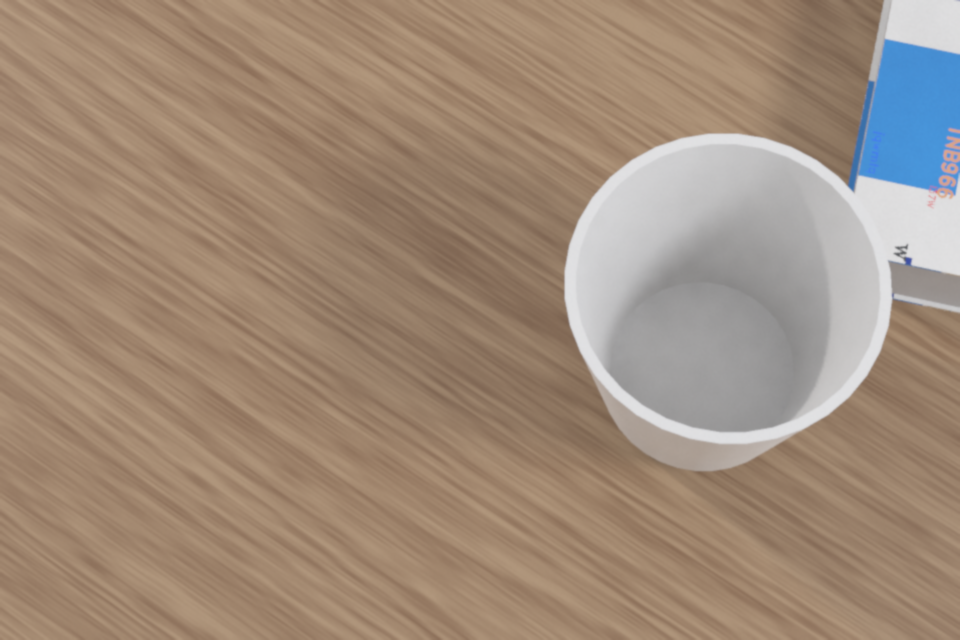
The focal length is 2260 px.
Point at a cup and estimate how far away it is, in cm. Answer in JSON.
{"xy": [725, 297], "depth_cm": 68.9}
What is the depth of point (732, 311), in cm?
68.8
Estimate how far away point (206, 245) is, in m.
0.700
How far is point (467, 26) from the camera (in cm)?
72.2
